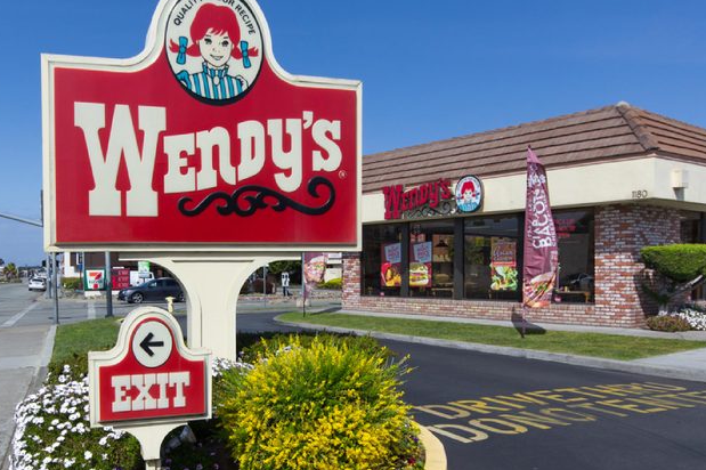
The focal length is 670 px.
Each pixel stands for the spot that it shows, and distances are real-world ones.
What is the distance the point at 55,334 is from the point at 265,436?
17.4 metres

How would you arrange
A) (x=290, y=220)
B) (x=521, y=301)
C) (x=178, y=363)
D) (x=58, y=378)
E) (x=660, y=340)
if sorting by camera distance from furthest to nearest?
1. (x=521, y=301)
2. (x=660, y=340)
3. (x=290, y=220)
4. (x=58, y=378)
5. (x=178, y=363)

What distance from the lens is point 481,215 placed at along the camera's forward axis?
22.4 metres

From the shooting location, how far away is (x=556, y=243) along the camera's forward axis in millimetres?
17995

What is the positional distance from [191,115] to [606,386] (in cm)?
809

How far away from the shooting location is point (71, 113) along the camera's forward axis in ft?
23.8

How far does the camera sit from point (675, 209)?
19997 mm

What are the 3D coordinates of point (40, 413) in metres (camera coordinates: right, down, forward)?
(-2.84, 1.62, 6.19)

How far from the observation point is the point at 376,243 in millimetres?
27257

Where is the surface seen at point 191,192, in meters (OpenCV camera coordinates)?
(-1.85, -0.49, 7.72)

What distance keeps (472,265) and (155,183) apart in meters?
16.8

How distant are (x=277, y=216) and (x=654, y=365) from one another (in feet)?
28.0

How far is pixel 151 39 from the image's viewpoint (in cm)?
750

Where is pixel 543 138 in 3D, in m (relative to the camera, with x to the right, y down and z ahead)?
(5.96, -3.01, 20.94)

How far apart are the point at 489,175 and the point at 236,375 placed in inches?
656

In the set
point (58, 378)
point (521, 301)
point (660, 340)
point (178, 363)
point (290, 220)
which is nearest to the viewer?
point (178, 363)

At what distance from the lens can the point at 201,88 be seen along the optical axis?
25.5 feet

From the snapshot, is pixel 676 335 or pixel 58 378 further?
pixel 676 335

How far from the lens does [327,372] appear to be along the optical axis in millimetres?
5247

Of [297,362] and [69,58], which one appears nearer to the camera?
[297,362]

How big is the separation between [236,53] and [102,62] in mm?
1482

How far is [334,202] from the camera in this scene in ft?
28.0
